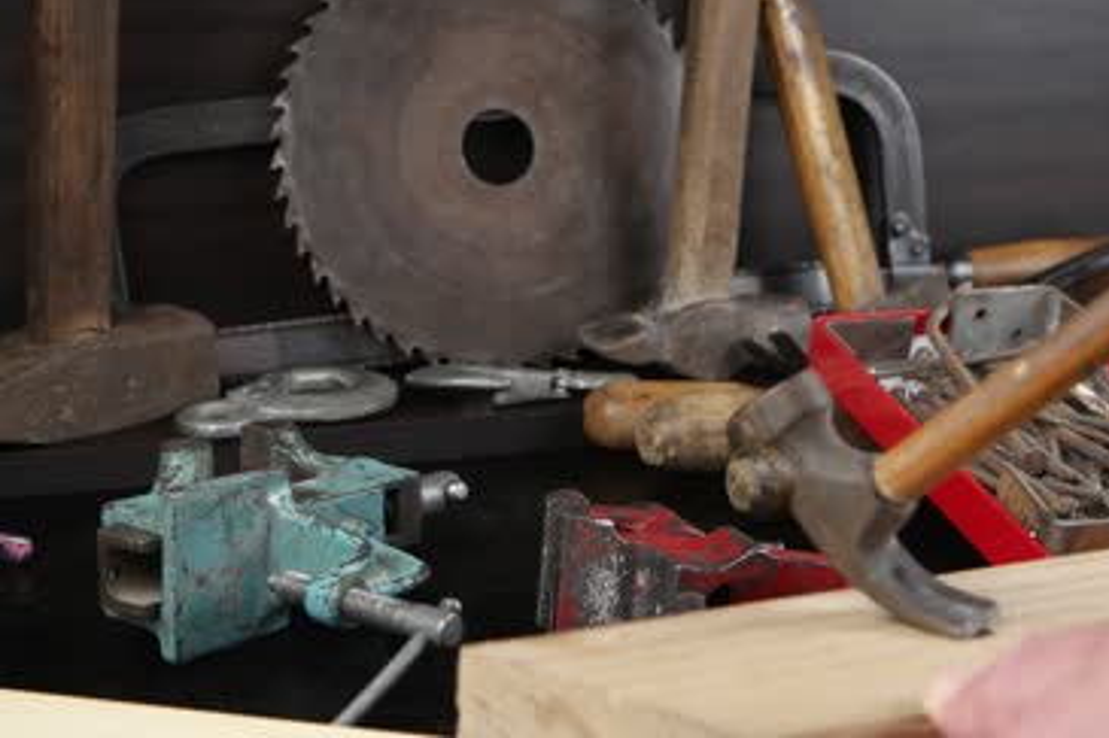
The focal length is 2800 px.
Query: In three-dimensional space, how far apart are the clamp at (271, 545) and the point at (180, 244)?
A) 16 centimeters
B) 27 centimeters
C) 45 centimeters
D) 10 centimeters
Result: C
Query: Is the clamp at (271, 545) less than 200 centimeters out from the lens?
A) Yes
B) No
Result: A
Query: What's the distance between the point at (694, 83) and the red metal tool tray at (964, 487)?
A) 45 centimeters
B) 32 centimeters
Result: A
